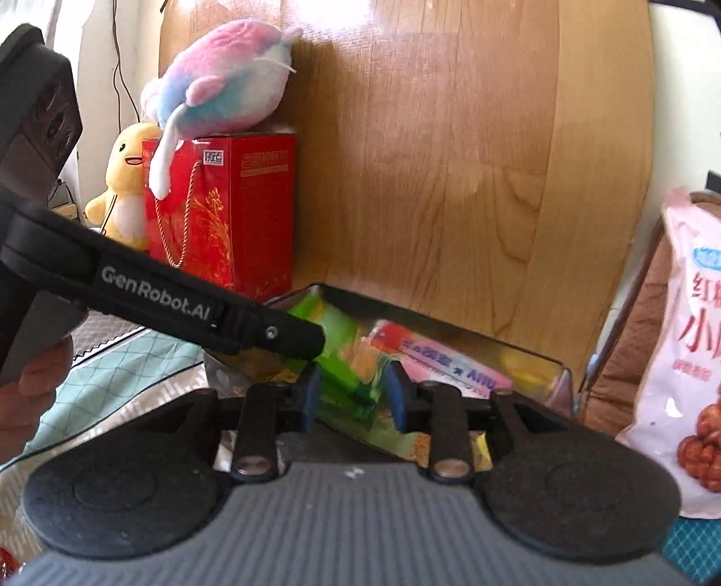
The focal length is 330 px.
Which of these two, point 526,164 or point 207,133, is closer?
point 526,164

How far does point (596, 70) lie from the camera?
0.549 feet

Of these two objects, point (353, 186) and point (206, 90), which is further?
point (353, 186)

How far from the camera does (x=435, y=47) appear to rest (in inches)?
9.42

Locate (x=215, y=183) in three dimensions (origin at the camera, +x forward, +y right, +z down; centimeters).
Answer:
(31.1, -13.6, -10.8)

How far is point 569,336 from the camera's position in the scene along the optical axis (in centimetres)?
28.2

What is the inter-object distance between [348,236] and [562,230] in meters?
0.227

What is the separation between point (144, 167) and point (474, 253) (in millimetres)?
437

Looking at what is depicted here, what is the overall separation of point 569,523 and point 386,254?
335 mm

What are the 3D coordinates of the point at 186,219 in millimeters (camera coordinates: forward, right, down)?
(355, -190, -83)

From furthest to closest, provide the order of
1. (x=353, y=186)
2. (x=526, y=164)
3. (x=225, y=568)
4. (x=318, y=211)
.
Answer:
(x=318, y=211) > (x=353, y=186) > (x=526, y=164) > (x=225, y=568)

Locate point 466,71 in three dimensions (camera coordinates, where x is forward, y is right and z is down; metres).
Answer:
(0.234, 0.100, -0.189)

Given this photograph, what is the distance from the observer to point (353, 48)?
28.3cm

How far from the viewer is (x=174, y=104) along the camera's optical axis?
0.842 feet

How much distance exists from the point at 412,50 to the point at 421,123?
7.4cm

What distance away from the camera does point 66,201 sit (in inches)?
22.47

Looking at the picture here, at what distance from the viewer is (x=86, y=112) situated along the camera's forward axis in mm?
495

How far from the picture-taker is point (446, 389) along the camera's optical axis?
93 mm

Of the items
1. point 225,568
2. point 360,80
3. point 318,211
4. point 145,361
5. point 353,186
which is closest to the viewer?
point 225,568

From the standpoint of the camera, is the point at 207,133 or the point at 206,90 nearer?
the point at 206,90

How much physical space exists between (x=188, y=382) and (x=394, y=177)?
269mm

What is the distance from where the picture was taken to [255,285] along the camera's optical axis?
1.242 feet

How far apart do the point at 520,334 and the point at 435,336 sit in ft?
0.489
